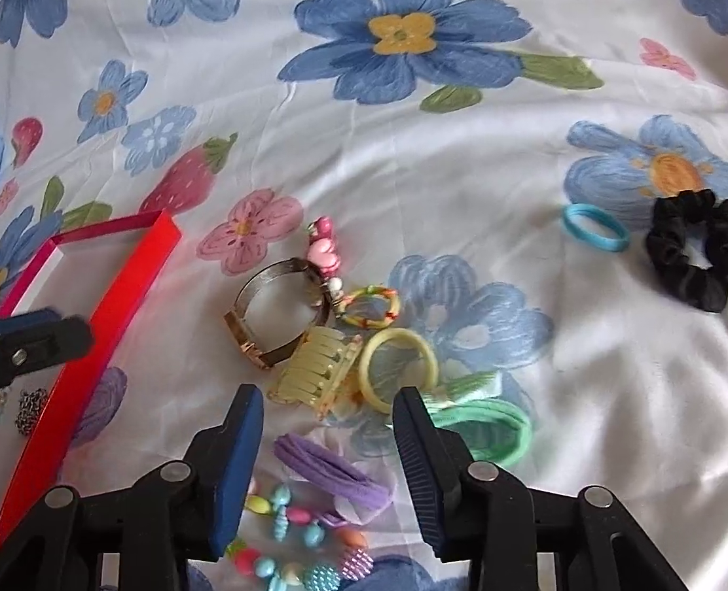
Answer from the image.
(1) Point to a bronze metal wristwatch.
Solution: (266, 316)
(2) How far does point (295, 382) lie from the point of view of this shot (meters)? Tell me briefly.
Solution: Relative to the camera, point (295, 382) sits at a depth of 0.162 m.
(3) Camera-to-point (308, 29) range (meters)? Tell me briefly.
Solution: Point (308, 29) is at a depth of 0.408 m.
